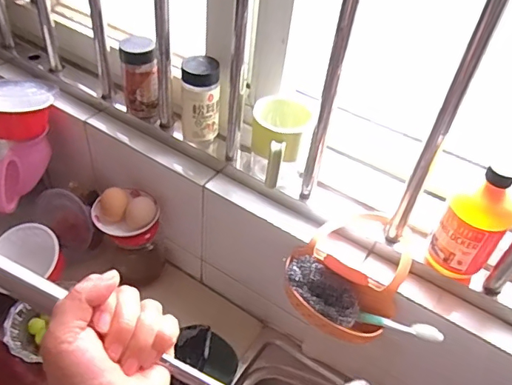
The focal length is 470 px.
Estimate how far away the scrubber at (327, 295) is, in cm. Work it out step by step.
Opposite edges: (287, 264), (358, 316)
Real size ≈ 11.2 cm
Size in pixels = √((358 - 287)² + (316 - 264)²) = 88 px
Distance = focal length × real size / size in pixels = 470 × 11.2 / 88 = 59.8 cm
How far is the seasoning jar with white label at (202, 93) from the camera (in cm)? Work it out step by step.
Opposite edges: (200, 55), (200, 142)
Real size ≈ 13.1 cm
Size in pixels = 142 - 55 = 87 px
Distance = focal length × real size / size in pixels = 470 × 13.1 / 87 = 70.8 cm
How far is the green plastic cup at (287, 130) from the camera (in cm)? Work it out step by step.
Opposite edges: (282, 93), (282, 162)
Real size ≈ 9.2 cm
Size in pixels = 162 - 93 = 69 px
Distance = focal length × real size / size in pixels = 470 × 9.2 / 69 = 62.7 cm
